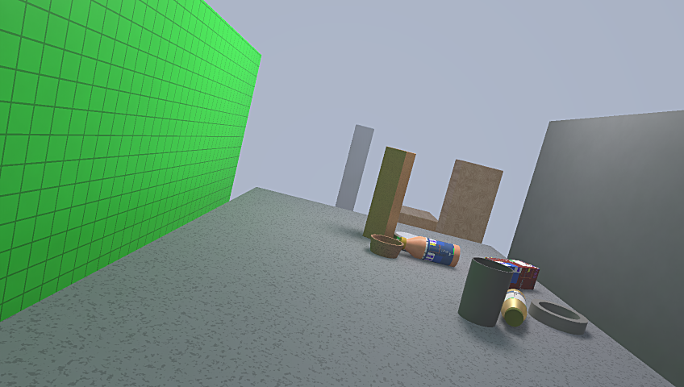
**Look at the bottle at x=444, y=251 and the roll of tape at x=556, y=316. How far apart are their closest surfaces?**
~213 millimeters

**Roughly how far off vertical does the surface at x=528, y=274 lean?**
~0 degrees

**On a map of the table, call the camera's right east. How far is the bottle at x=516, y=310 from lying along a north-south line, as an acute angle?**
~20 degrees

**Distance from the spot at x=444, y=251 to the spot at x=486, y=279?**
~351 millimeters

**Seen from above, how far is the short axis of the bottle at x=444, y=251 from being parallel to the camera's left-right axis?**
~87 degrees

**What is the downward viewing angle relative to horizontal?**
~7 degrees

